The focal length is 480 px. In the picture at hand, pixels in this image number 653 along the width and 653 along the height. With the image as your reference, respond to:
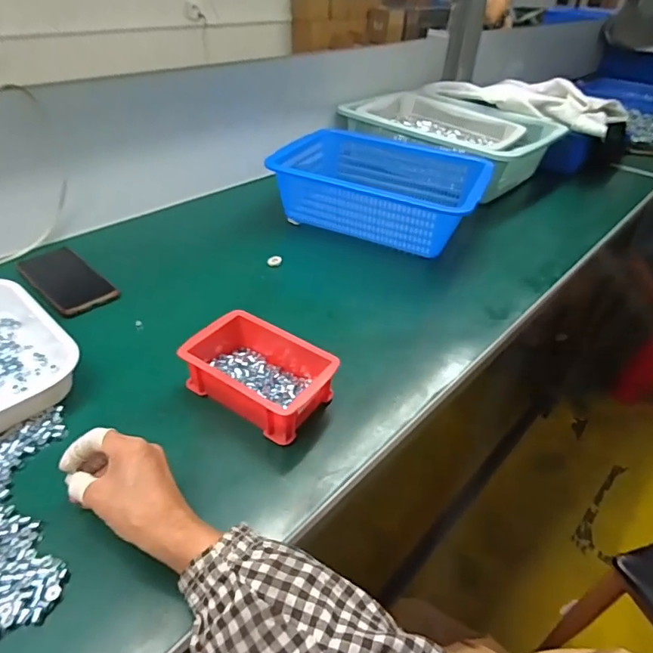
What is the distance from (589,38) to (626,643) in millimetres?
2489

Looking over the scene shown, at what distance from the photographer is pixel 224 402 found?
19.91 inches

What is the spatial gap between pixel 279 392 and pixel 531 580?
3.509ft

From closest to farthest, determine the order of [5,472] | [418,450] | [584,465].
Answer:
[5,472]
[418,450]
[584,465]

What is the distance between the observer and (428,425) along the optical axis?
1.329 metres

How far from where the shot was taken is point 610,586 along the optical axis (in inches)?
33.96

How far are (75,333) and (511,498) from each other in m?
1.261

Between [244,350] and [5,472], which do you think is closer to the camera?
[5,472]

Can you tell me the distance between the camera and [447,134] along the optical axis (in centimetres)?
117.0

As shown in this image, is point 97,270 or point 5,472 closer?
point 5,472

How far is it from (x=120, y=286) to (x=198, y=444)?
0.298 meters

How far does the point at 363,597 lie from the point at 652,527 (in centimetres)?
145.4

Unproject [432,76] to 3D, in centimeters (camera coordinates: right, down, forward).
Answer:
(29.7, -69.9, 133.1)

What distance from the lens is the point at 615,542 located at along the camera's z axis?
54.16 inches

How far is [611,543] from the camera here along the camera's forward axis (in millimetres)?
1378

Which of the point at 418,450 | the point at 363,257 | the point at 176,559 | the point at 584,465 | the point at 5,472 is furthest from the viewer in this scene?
the point at 584,465

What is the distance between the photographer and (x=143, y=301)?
2.113 ft

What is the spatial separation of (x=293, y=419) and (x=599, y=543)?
136.6cm

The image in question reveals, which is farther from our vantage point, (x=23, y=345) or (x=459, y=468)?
(x=459, y=468)

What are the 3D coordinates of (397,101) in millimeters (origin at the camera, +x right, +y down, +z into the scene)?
(181, -575, 1216)

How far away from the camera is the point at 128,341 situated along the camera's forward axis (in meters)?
0.582

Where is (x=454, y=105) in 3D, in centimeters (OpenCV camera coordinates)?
(32.0, -55.2, 118.7)

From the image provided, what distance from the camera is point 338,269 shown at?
0.783 m
